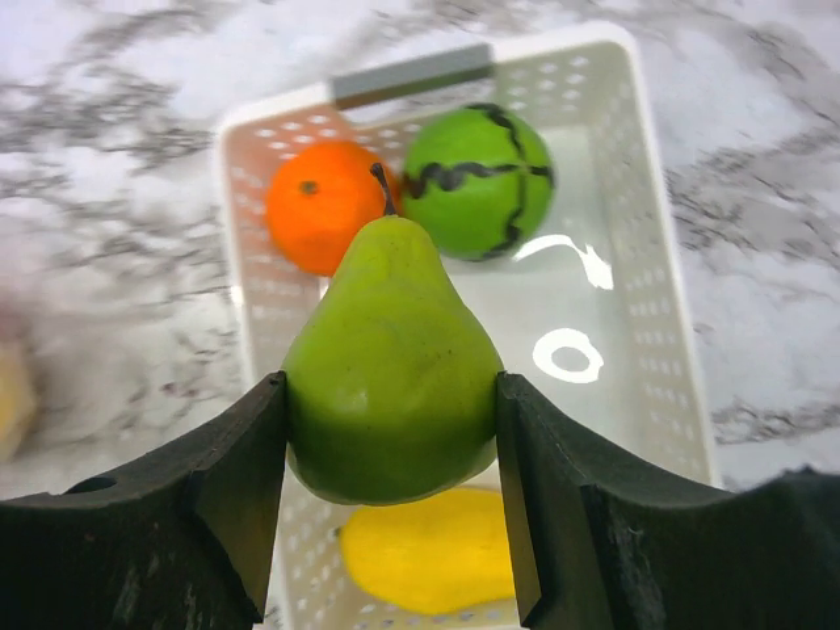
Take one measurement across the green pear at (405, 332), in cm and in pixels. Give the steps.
Physical span ≈ 5.2 cm
Opposite edges: (295, 340), (482, 327)
Apparent span = √((482 - 295)² + (340 - 327)²) = 187 px
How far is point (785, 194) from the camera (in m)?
0.296
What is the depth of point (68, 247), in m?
0.362
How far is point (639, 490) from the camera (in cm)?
6.6
